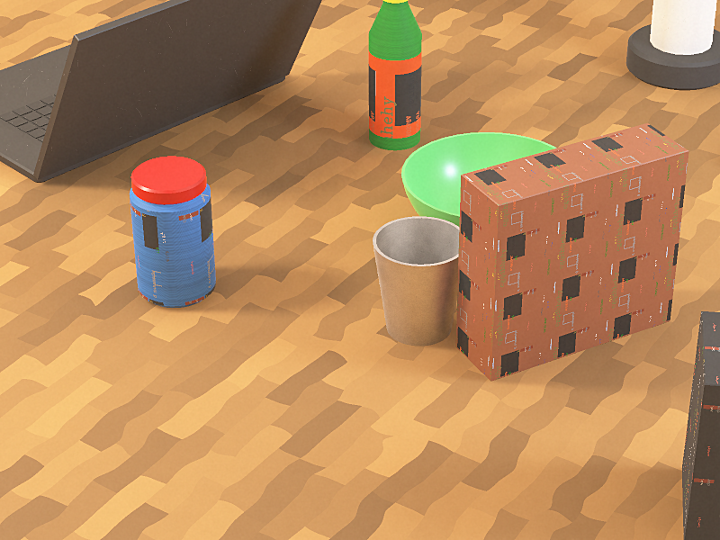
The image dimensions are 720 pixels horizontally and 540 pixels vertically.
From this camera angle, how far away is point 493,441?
4.679ft

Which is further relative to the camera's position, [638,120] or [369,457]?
[638,120]

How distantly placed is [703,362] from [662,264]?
288 millimetres

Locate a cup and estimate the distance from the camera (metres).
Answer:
(418,287), 1.499 metres

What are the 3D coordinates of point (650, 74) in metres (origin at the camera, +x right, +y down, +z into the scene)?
(0.338, -0.228, 1.979)

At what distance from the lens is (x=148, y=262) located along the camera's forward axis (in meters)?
1.572

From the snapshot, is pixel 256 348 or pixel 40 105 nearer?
pixel 256 348

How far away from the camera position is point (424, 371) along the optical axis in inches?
59.50

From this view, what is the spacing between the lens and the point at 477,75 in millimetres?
2014

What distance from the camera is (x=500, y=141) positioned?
5.760 ft

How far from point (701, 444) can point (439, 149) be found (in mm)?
573

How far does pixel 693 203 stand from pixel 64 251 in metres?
0.644

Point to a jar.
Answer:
(173, 231)

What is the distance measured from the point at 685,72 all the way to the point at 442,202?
40.0 cm

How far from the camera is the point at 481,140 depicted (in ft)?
5.763

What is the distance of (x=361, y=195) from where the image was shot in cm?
177.5

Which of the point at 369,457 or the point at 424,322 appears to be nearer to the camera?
the point at 369,457

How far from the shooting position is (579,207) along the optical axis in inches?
56.94

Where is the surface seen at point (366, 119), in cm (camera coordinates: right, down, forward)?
(0.8, -17.0, 192.1)
